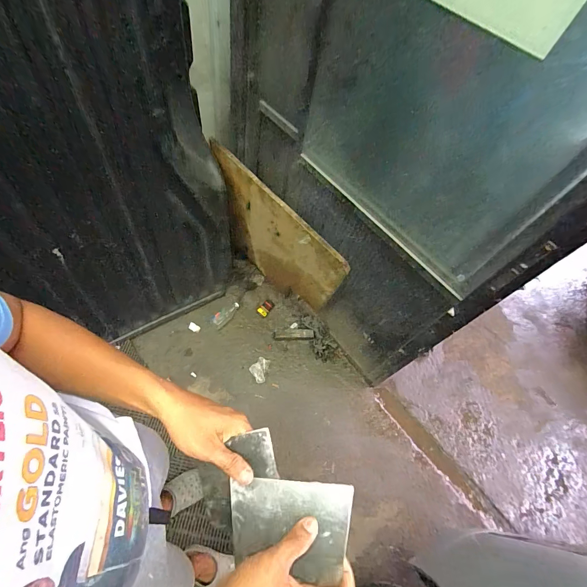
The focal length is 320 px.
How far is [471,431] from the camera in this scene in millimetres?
1553

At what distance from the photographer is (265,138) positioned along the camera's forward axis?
142.4 cm

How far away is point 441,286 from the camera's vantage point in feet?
3.33

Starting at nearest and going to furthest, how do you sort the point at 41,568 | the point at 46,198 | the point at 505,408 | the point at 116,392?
the point at 41,568 < the point at 116,392 < the point at 46,198 < the point at 505,408

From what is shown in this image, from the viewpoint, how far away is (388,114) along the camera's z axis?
3.057 feet

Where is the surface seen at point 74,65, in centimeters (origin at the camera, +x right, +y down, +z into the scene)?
(-50.3, -51.8, 72.1)

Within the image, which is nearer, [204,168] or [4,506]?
[4,506]

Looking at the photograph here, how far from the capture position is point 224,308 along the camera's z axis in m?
1.68

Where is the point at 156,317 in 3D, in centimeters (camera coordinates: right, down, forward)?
(-67.2, 12.4, 150.7)

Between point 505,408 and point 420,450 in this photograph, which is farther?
point 505,408

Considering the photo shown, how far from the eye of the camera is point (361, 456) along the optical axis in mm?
1438

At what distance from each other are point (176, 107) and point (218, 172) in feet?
0.82

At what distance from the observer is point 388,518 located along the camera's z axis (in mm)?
1309

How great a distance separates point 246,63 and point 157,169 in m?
0.59

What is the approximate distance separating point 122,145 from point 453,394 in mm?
1756

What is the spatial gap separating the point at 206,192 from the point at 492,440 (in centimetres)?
165.7

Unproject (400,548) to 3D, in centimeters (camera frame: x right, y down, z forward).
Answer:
(41.1, 100.7, 126.6)

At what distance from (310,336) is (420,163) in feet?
3.12

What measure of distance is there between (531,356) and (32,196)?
2.28 m

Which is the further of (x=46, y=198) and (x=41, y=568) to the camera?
(x=46, y=198)

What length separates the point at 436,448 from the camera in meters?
1.50

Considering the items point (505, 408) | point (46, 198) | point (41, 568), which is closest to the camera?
point (41, 568)

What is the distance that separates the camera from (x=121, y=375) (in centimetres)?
37.4
